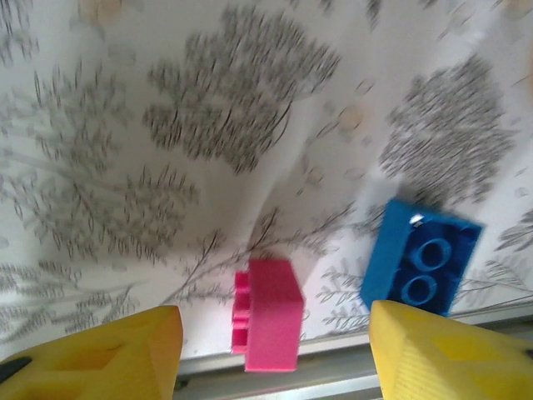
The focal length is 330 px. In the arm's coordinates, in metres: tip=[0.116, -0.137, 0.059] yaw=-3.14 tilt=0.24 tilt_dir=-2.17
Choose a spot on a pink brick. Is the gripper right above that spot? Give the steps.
Pink brick: pixel (271, 312)
Spot straight below the gripper: (260, 257)
Offset right in the image ≈ 0.001 m
Offset up in the image ≈ -0.011 m
Image right, in the arm's axes = (cos(yaw), sin(yaw)) = (cos(-3.14), sin(-3.14)) = (-1.000, -0.002)
Image up, in the arm's axes = (-sin(yaw), cos(yaw)) = (0.002, -1.000)
Move = offset right * image right + offset up * image up = 0.001 * (-1.000, -0.002) + (-0.011) * (0.002, -1.000) = (-0.001, 0.011) m
Target = tip + move = (0.116, -0.137) + (-0.001, 0.011) = (0.115, -0.126) m
Length of the move = sqrt((-0.001)^2 + 0.011^2) = 0.011 m
Lined up (within 0.02 m)? 0.011 < 0.02, so yes
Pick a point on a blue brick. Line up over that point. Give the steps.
Blue brick: pixel (423, 267)
Spot straight below the gripper: (260, 257)
Offset right in the image ≈ 0.063 m
Offset up in the image ≈ -0.002 m
Image right, in the arm's axes = (cos(yaw), sin(yaw)) = (cos(-3.14), sin(-3.14)) = (-1.000, -0.002)
Image up, in the arm's axes = (-sin(yaw), cos(yaw)) = (0.002, -1.000)
Move = offset right * image right + offset up * image up = 0.063 * (-1.000, -0.002) + (-0.002) * (0.002, -1.000) = (-0.063, 0.002) m
Target = tip + move = (0.116, -0.137) + (-0.063, 0.002) = (0.053, -0.135) m
Length of the move = sqrt((-0.063)^2 + 0.002^2) = 0.063 m
Lined up before moving (within 0.02 m)? 0.063 >= 0.02, so no
